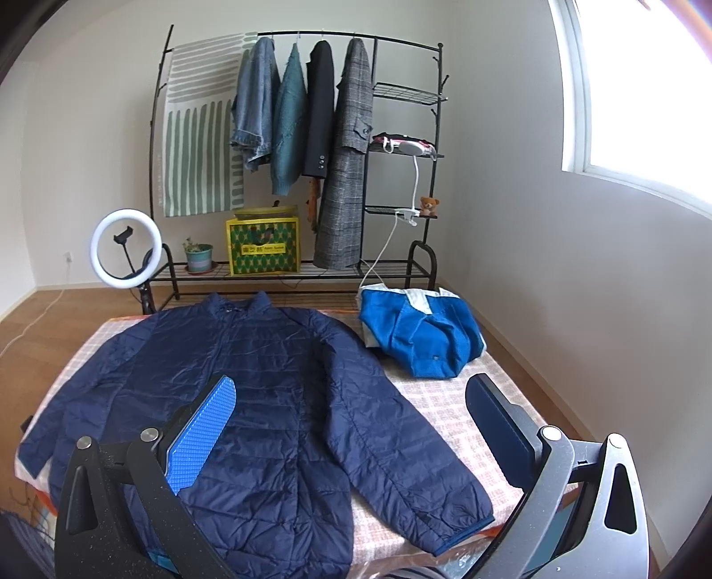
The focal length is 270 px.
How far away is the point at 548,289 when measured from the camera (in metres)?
0.92

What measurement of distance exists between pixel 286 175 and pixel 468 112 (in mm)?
1249

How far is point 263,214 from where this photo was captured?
3.959ft

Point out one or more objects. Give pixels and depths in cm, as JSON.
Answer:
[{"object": "quilted navy puffer jacket", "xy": [267, 383], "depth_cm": 49.0}]

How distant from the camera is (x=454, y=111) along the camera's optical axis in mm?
1386

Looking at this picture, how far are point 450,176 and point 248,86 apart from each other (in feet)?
4.33

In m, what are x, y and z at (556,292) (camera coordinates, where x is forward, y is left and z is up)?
(0.875, -0.827, 0.019)

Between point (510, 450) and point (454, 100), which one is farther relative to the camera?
point (454, 100)

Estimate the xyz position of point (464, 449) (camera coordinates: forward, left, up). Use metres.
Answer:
(0.381, -0.192, -0.254)

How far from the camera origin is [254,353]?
0.56 m

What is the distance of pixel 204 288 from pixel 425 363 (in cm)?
138.1

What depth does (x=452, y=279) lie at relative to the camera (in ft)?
5.64

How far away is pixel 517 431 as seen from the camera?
0.07m

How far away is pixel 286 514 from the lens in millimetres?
259

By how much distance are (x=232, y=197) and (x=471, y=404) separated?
4.112 feet

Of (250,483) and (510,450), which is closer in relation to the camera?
(510,450)

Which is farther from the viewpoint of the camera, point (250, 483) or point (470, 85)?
point (470, 85)

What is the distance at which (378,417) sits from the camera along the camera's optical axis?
1.437ft
